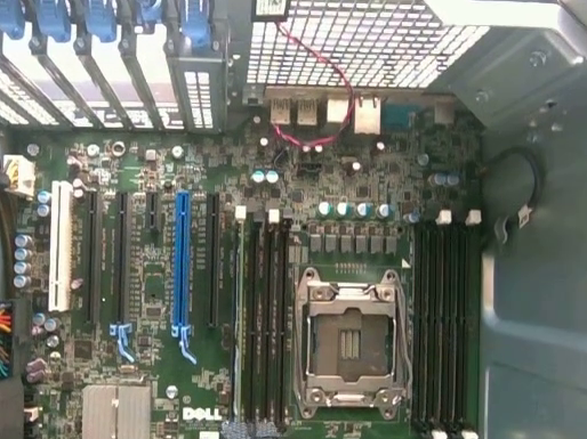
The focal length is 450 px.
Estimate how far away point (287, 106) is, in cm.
29.7
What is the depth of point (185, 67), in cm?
21.2
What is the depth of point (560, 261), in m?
0.243
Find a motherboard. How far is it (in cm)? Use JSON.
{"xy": [240, 286], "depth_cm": 29.9}
